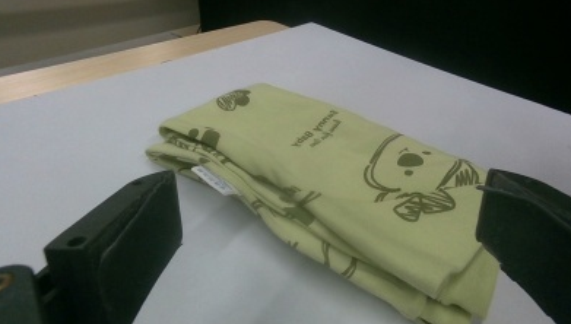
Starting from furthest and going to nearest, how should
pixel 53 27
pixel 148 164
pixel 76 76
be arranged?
pixel 53 27 > pixel 76 76 > pixel 148 164

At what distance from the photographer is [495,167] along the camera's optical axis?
0.885ft

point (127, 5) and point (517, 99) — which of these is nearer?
point (517, 99)

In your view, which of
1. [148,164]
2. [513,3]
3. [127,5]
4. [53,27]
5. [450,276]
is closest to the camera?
[450,276]

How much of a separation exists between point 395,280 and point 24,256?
0.634 feet

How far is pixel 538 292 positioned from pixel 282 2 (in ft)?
3.544

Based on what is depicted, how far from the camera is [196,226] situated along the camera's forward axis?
194mm

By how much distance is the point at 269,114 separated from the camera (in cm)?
25.3

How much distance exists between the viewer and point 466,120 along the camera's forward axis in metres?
0.324

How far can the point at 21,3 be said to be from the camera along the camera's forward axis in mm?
1129

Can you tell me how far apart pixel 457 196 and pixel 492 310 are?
0.066 meters

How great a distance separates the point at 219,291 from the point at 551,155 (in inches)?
12.77

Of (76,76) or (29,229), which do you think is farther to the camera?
(76,76)

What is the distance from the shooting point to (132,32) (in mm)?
1436

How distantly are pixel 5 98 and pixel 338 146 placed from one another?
0.323m

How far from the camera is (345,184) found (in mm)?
201

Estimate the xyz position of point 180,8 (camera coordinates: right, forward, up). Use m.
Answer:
(-0.507, 1.542, 0.745)

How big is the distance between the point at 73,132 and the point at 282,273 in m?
0.196

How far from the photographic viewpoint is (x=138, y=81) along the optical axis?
12.36 inches

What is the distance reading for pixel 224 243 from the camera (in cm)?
18.8

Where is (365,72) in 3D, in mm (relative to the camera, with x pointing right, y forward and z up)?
(99, 386, 110)

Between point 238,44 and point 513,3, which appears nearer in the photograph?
point 238,44

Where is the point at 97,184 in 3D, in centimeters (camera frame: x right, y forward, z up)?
(-12.4, 21.1, -1.5)
